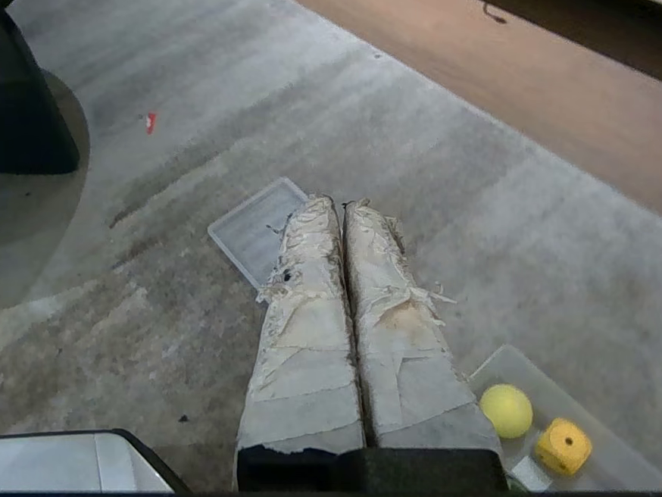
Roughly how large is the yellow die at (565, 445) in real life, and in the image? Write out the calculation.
True span ≈ 6.2 cm
Endpoints: (548, 467), (579, 429)
Span in pixels = √((579 − 548)² + (467 − 429)²) = 49 px
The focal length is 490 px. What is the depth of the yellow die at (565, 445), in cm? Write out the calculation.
Depth = focal length × true span ÷ span in pixels = 490 × 6.2 ÷ 49 = 62.0 cm
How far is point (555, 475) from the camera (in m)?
0.614
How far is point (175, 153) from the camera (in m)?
1.021
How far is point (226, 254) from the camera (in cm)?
86.3
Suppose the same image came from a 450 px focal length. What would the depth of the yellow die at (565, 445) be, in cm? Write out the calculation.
Depth = focal length × true span ÷ span in pixels = 450 × 6.2 ÷ 49 = 56.9 cm
